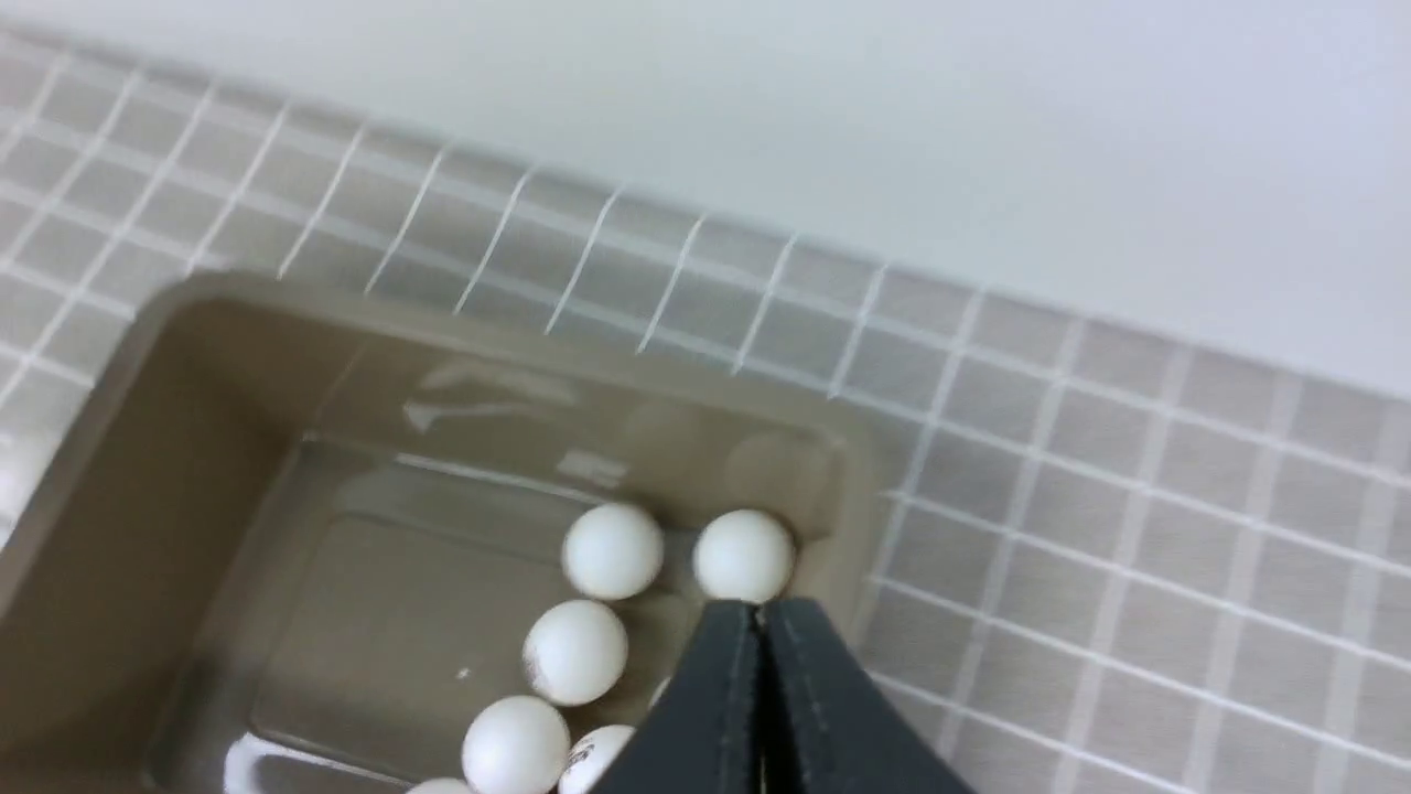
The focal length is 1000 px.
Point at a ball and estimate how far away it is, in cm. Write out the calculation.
Position in the image: (516, 737)
Endpoints: (463, 744), (569, 744)
Size in pixels = 569 - 463 = 106 px
Physical size ≈ 3.9 cm
Distance from the camera = focal length · physical size / size in pixels = 1000 · 3.9 / 106 = 36.8 cm
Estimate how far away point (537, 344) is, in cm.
37.3
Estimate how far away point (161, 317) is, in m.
0.377
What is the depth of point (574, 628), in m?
0.387
